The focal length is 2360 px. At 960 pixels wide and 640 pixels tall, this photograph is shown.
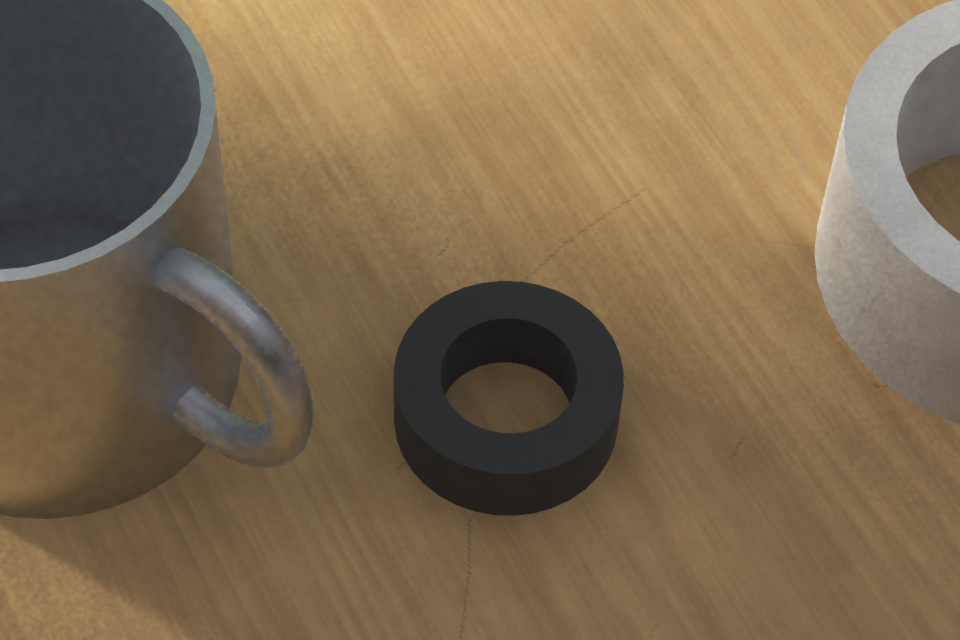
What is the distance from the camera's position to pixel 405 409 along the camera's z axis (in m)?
0.544

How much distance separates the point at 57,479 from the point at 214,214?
2.93 inches

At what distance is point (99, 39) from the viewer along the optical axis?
53.3cm

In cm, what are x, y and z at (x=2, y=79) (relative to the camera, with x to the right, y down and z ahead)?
(-11.1, -5.6, 54.7)

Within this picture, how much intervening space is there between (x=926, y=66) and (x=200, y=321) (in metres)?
0.186

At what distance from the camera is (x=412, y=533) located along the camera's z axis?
547 mm

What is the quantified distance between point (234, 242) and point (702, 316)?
11.9cm

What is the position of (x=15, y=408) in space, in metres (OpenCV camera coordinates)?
(-0.100, 0.019, 0.507)

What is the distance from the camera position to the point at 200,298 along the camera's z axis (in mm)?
484

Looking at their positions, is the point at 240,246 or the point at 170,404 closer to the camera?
the point at 170,404

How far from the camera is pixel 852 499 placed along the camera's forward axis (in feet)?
1.823

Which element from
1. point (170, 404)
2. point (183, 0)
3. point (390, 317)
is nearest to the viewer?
point (170, 404)

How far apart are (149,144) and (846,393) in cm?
17.8

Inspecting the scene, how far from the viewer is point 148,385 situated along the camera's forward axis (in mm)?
519

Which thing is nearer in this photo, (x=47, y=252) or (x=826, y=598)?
(x=826, y=598)

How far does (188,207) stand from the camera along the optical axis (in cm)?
48.9

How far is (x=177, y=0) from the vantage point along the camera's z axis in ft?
2.094
